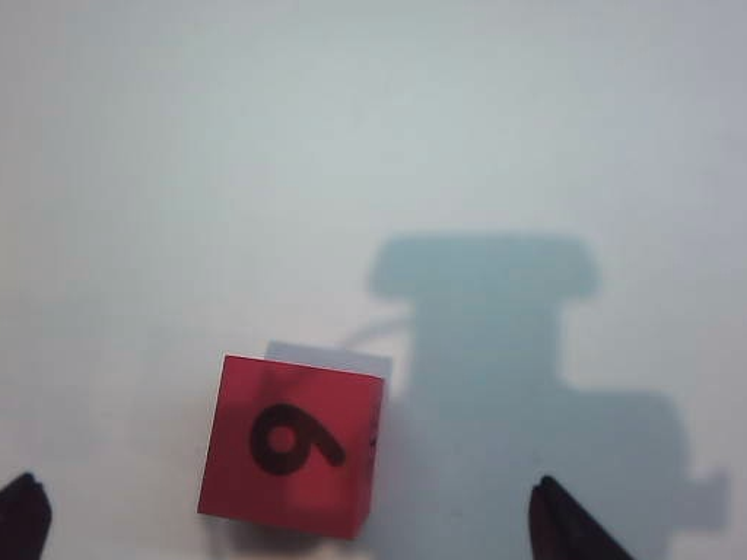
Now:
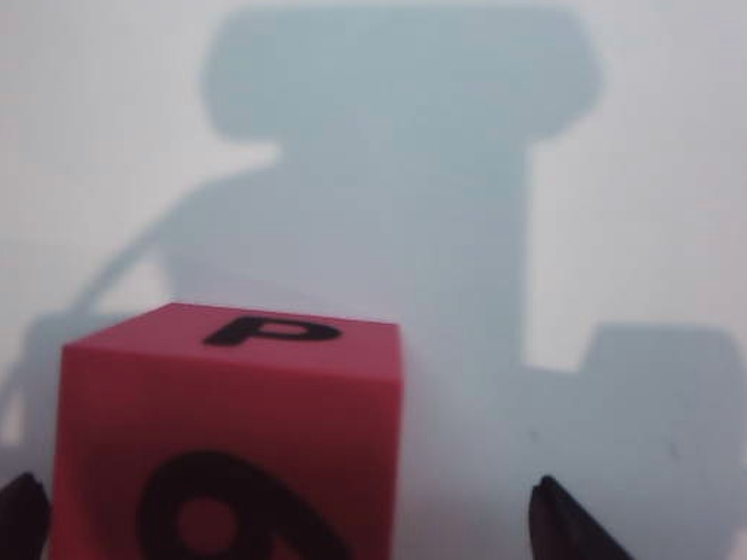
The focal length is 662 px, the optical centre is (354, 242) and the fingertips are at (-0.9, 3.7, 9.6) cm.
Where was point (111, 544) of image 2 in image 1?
[237, 446]
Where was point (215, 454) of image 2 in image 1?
[288, 405]
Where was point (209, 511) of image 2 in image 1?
[283, 432]
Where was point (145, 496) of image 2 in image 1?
[255, 424]
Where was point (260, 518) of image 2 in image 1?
[306, 436]
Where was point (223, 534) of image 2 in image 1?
[289, 443]
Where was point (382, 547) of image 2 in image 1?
[359, 452]
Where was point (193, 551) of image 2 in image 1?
[274, 451]
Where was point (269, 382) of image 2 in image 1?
[314, 374]
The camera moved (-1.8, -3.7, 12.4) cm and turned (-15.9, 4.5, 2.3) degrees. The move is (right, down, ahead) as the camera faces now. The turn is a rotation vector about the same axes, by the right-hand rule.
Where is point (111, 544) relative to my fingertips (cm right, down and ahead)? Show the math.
In image 1: (237, 446)
Lens distortion: small
Without the rotation = (237, 446) rotated by (15.9, -4.5, -2.3) degrees = (193, 263)
Shift in y = 263 - 544 = -281 px
Pixels from centre = 263 - 242 = 21 px
Depth = (focal length × move down - pixels from centre × move ahead) / shift = (662 × (-3.7) - 21 × 12.4) / (-281) = (-2449.4 - 260.4) / (-281) = -2709.8 / (-281) = 9.6 cm
Right of the camera = (x - centre x) × depth / focal length = (111 - 354) × 9.6 / 662 = -3.5 cm
Down from the camera = (y - centre y) × depth / focal length = (544 - 242) × 9.6 / 662 = 4.4 cm
Offset = (right, down, depth) - fingertips = (-3.5, 4.4, 9.6) - (-0.9, 3.7, 9.6) = (-2.6, 0.7, 0.0) cm
Between the fingers? maybe
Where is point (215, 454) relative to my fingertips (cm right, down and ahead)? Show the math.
In image 1: (288, 405)
Lens distortion: small
Without the rotation = (288, 405) rotated by (15.9, -4.5, -2.3) degrees = (240, 222)
Shift in y = 222 - 454 = -232 px
Pixels from centre = 222 - 242 = -20 px
Depth = (focal length × move down - pixels from centre × move ahead) / shift = (662 × (-3.7) - (-20) × 12.4) / (-232) = (-2449.4 - (-248)) / (-232) = -2201.4 / (-232) = 9.5 cm
Right of the camera = (x - centre x) × depth / focal length = (215 - 354) × 9.5 / 662 = -2.0 cm
Down from the camera = (y - centre y) × depth / focal length = (454 - 242) × 9.5 / 662 = 3.0 cm
Offset = (right, down, depth) - fingertips = (-2.0, 3.0, 9.5) - (-0.9, 3.7, 9.6) = (-1.1, -0.7, -0.1) cm
Between the fingers? yes
